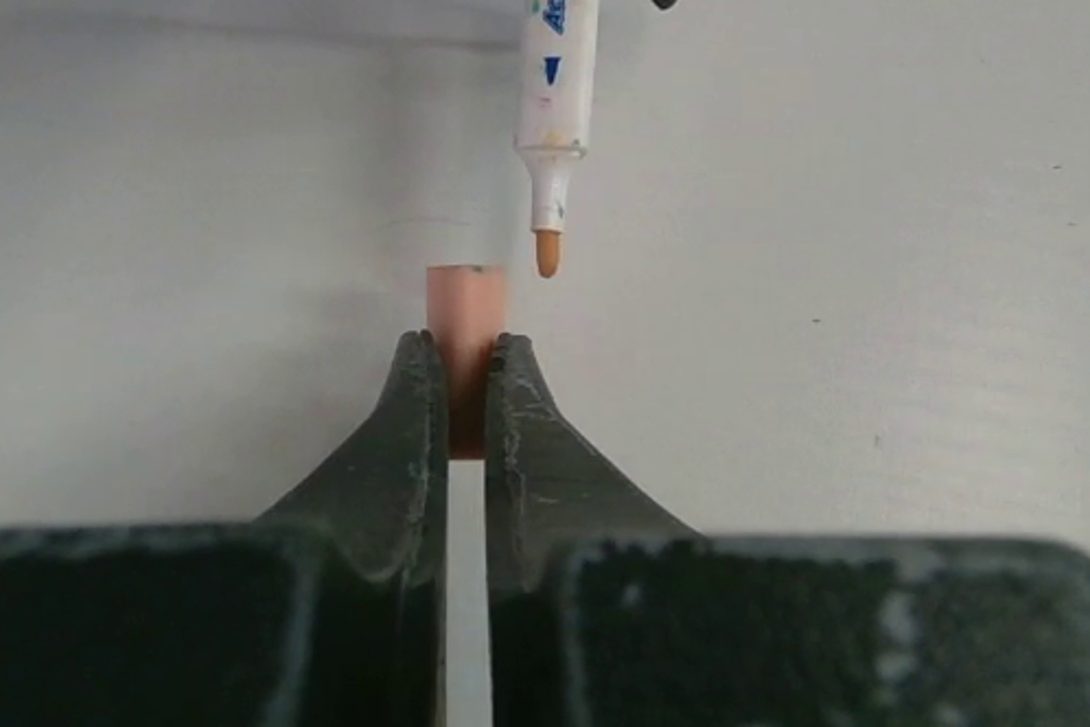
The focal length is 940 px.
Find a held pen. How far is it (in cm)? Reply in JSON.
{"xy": [554, 47], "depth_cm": 15.6}
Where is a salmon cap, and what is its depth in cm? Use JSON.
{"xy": [465, 298], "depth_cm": 14.3}
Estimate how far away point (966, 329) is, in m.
0.167
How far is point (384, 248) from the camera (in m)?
0.186
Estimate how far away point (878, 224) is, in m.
0.177
